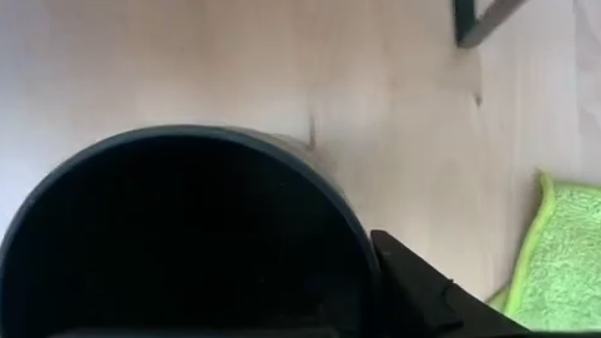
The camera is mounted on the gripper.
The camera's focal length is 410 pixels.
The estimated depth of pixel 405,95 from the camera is 216 millimeters.
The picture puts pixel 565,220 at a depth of 196 millimeters.
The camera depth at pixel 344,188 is 224 millimeters.
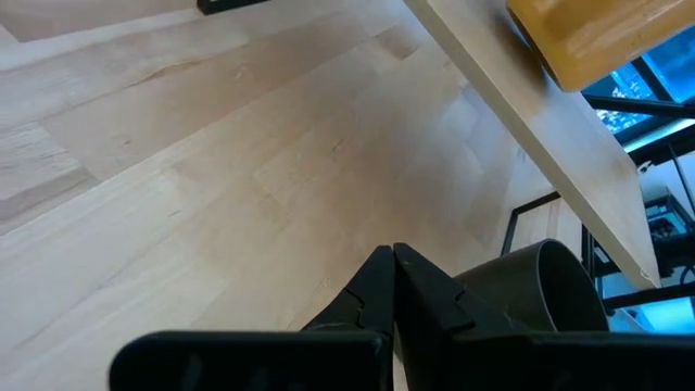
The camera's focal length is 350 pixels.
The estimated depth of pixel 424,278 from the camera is 79 millimeters.
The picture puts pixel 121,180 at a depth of 205 millimeters.
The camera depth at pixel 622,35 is 242 millimeters.
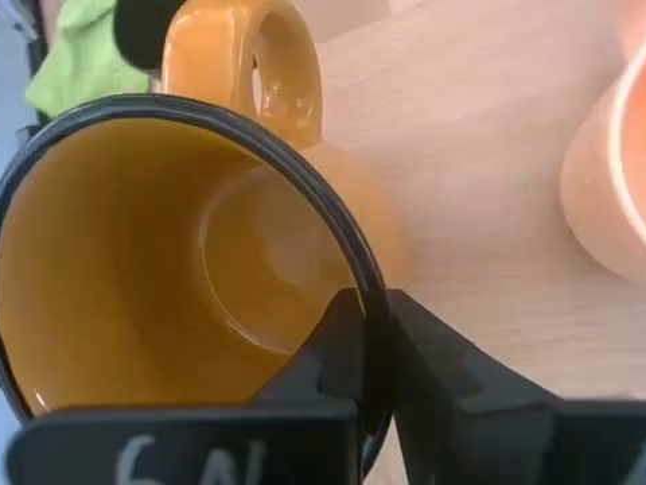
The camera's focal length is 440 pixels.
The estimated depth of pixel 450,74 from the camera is 211 millimeters.
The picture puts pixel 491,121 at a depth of 204 millimeters.
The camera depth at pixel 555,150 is 196 millimeters.
